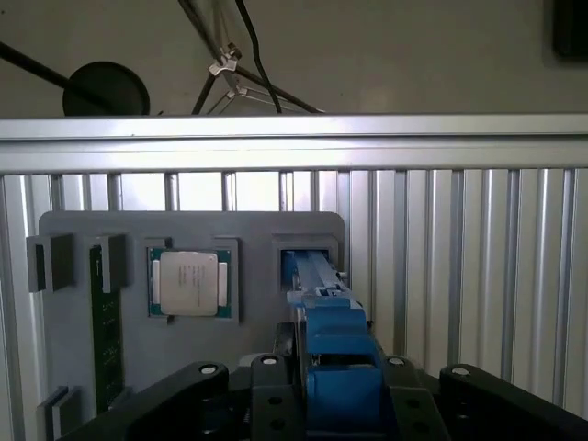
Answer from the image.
[request] Depth reading at the point at (548, 40)? A rough figure will do.
[reply] 1059 millimetres
[request] Would you say the point at (407, 344) is behind the point at (401, 66), depth-wise, from the camera's view? Write 1 for yes and 0 for no.
[reply] 0
[request] What's the camera's distance to the point at (23, 268)? A rough figure will do.
[reply] 249 millimetres
[request] Can you tell how far the point at (421, 282) is from the camera? A rough figure will do.
[reply] 261 millimetres
[request] In this photo, does the point at (221, 311) lie less than 600 millimetres from the point the shot was taken from? Write 1 for yes and 0 for no.
[reply] 1
[request] What depth would a depth sensor at the camera report for the point at (241, 291)? A rough figure will do.
[reply] 245 millimetres
